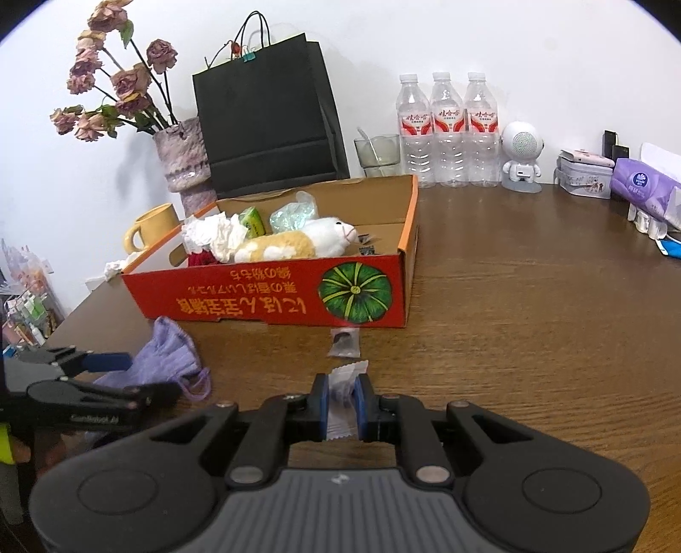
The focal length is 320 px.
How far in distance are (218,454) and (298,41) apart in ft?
1.860

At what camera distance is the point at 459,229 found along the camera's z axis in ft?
1.306

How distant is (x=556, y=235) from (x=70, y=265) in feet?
5.490

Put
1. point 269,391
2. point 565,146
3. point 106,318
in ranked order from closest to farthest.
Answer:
point 269,391 < point 106,318 < point 565,146

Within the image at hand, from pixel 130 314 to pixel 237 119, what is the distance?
391 millimetres

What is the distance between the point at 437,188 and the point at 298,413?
56.6 centimetres

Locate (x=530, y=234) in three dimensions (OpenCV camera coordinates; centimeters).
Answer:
(25.0, -9.5, 35.8)

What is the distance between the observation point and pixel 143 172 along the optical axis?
0.715 metres

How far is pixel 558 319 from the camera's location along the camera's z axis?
230 mm

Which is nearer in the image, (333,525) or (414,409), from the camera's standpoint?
(333,525)

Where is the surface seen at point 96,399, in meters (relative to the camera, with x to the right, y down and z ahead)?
(-0.168, 0.063, 0.161)

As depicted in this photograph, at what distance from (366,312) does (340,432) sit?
14.1 centimetres

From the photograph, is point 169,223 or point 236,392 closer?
point 236,392

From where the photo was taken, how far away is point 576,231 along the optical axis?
0.347 m

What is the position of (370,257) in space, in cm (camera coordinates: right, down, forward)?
(2.1, -3.5, 22.3)

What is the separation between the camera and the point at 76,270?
3.434ft

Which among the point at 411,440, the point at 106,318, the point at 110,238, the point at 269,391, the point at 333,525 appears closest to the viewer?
the point at 333,525

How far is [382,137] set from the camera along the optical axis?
1.831 ft

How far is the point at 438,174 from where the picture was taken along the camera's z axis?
0.552 meters

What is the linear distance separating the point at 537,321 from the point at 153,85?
0.807 metres

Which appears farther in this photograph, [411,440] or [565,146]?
[565,146]

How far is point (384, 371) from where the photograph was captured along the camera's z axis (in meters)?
0.228

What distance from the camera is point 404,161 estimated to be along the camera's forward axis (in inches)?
21.53
